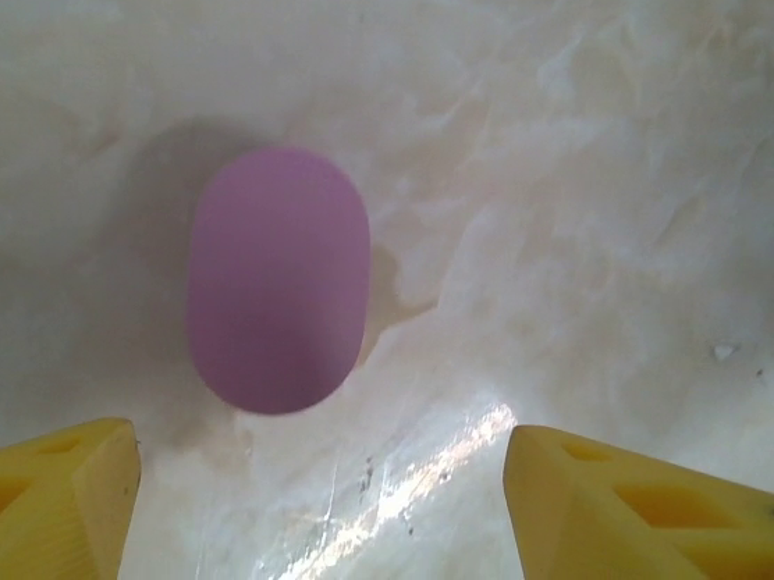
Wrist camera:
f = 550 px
Q1. Could you estimate how far the purple case at [276, 277] is from the camera? [metres] Digits only.
A1. 0.119

Q2. Looking at the picture, what's the actual width of the purple case at [276, 277]? [metres] Digits only.
A2. 0.040

Q3. Before I go further, how long is the purple case at [276, 277]? [metres] Digits only.
A3. 0.058

